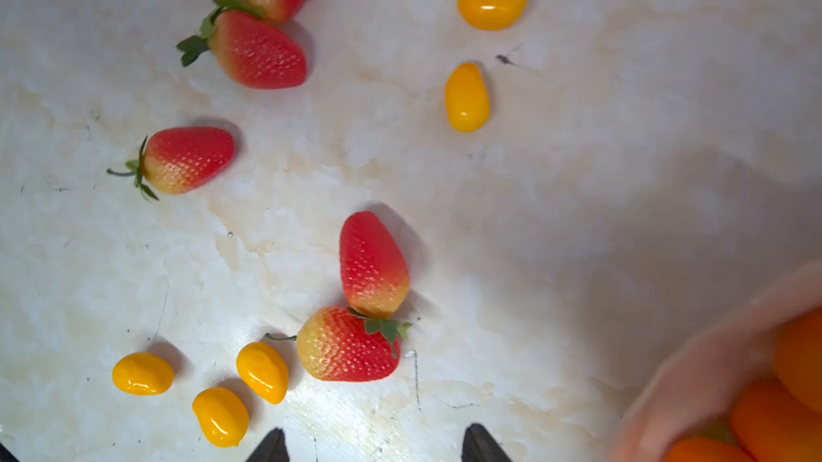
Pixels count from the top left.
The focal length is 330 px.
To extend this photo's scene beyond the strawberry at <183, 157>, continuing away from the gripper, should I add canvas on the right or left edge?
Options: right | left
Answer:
left
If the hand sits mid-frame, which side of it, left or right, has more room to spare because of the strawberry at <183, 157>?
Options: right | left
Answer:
right
